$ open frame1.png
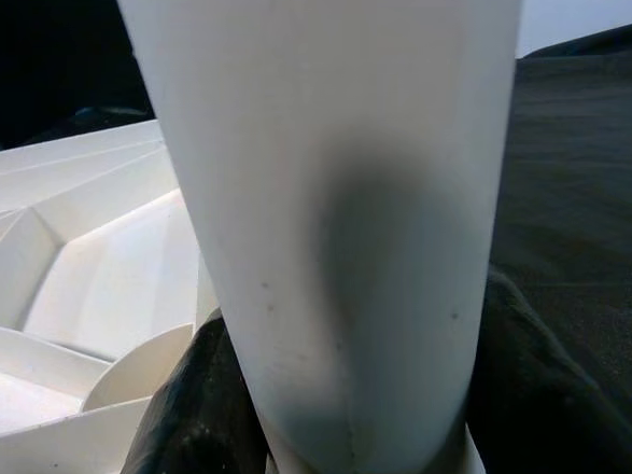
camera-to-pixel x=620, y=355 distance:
23.9 centimeters.
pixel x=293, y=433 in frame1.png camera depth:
6.1 centimeters.
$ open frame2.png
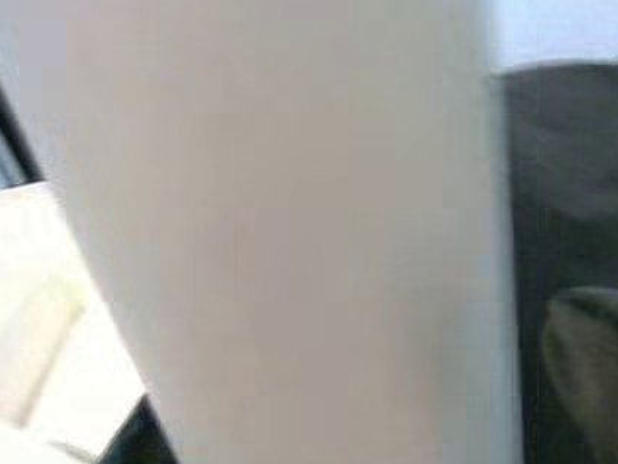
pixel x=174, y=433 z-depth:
6.0 centimeters.
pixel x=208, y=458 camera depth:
5.9 centimeters.
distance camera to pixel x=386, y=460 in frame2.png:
5.4 centimeters.
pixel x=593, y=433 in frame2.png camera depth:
7.8 centimeters.
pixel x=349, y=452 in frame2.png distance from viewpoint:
5.4 centimeters.
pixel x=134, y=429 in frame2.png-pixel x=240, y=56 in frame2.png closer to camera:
Pixel x=240, y=56 in frame2.png.
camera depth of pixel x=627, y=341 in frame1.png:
24.8 centimeters.
